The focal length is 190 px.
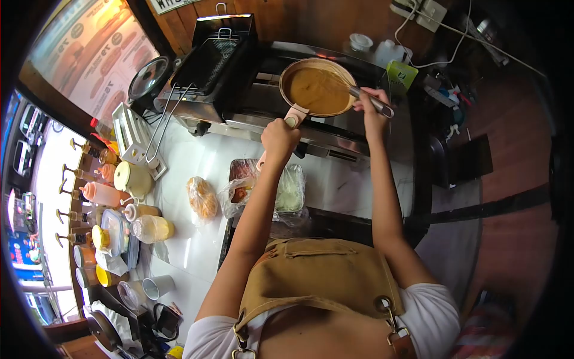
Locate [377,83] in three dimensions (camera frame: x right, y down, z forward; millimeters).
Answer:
(311, -306, 486)

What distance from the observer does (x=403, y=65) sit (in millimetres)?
429

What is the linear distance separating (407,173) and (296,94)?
0.470 m

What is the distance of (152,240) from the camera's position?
0.418 m

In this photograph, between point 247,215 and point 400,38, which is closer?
point 247,215

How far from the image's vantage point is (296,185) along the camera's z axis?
510 mm

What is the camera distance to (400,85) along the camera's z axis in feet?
1.659

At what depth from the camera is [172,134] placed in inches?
25.43

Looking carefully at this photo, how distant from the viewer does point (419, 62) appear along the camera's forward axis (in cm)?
43.3

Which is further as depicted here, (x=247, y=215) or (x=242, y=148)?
(x=242, y=148)

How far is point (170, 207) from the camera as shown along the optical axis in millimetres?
562

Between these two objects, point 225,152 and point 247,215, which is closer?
point 247,215

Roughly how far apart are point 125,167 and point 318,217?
2.190 feet

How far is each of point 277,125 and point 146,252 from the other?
66.1cm

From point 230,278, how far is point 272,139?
0.270m

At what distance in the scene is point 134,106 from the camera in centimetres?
60.9

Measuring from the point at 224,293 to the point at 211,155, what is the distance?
0.481 metres

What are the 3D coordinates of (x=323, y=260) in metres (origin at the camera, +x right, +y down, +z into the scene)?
(0.061, 0.120, 0.245)

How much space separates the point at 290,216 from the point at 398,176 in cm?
41.4

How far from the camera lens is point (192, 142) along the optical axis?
0.622 m

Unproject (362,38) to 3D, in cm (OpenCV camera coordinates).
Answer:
(26.7, -46.2, 44.0)
